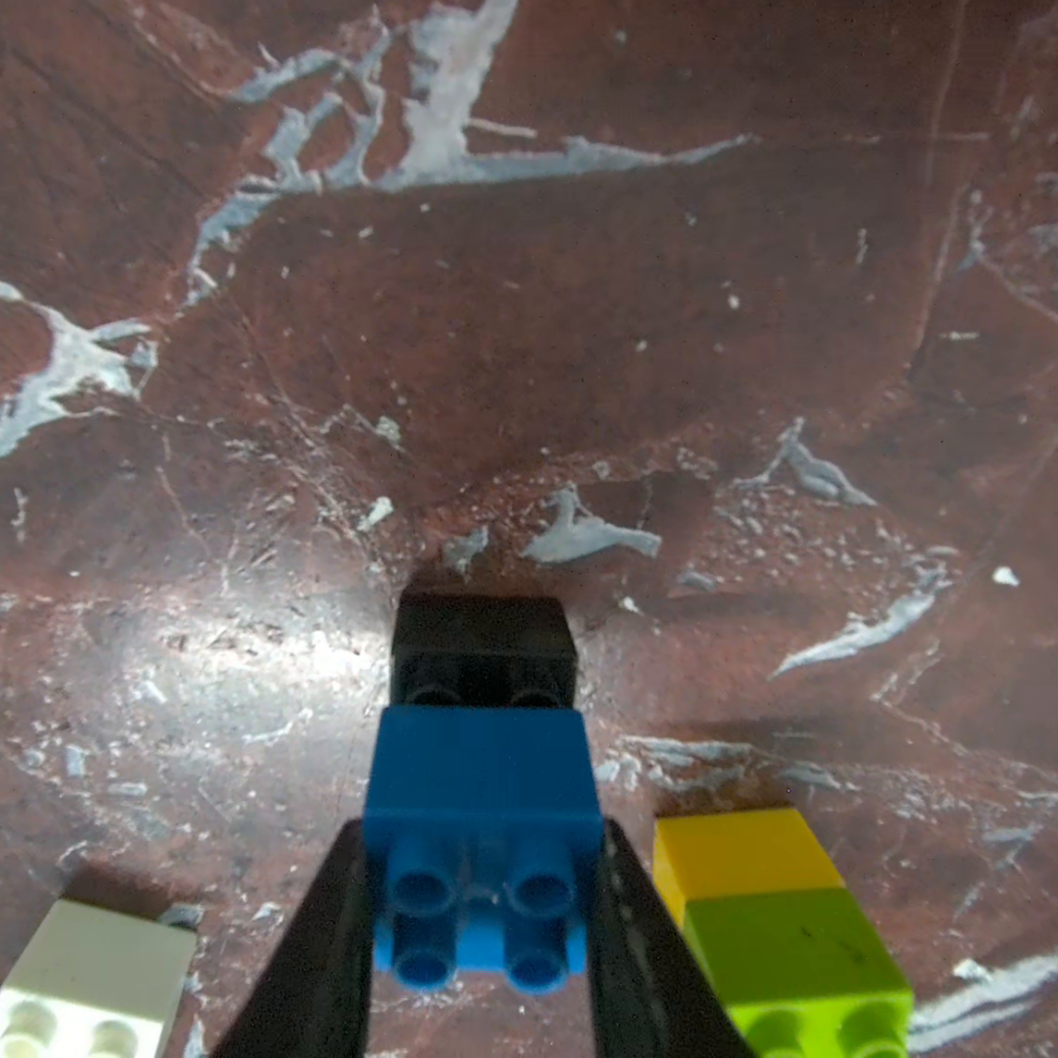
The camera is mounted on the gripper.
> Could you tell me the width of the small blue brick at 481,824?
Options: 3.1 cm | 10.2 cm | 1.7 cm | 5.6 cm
3.1 cm
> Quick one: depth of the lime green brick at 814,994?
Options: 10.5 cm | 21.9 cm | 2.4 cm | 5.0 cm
10.5 cm
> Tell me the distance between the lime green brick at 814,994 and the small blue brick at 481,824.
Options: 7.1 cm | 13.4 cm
7.1 cm
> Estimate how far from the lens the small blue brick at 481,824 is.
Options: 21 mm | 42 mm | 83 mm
83 mm
